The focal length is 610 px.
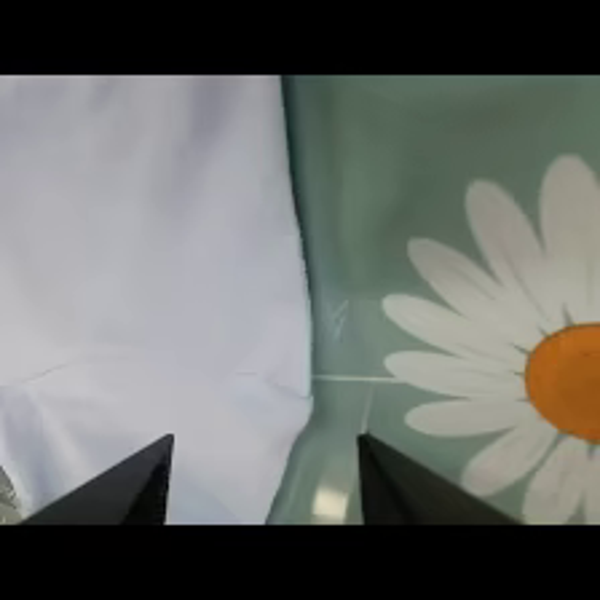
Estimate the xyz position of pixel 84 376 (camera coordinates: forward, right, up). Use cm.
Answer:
(28.3, -8.1, -2.0)

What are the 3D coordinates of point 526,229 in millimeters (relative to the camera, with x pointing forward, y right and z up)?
(149, 64, 25)

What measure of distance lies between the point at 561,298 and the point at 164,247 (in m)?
0.134

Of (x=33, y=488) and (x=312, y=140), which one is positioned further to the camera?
(x=33, y=488)

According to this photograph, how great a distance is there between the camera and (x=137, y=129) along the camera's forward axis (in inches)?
7.99

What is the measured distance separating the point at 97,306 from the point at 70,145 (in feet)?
0.230

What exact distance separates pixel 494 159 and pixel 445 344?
0.174ft

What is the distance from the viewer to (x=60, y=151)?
0.754ft

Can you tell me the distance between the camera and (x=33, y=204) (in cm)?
25.6

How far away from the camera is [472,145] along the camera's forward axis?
0.146 meters

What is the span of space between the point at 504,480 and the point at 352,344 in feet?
0.200

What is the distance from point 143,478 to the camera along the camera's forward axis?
6.20 inches

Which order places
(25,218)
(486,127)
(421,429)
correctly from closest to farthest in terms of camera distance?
(486,127) < (421,429) < (25,218)

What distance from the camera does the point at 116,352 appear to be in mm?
270

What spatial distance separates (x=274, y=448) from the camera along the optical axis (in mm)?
230

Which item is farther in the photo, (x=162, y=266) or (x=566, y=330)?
(x=162, y=266)

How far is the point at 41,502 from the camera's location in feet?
1.162

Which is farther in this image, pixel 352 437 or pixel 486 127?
pixel 352 437

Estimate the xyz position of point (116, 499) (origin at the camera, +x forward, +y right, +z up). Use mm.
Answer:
(144, -34, -39)

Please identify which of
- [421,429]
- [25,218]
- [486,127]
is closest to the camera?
[486,127]

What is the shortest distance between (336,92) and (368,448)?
10.1cm

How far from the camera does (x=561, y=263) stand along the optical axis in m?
0.148
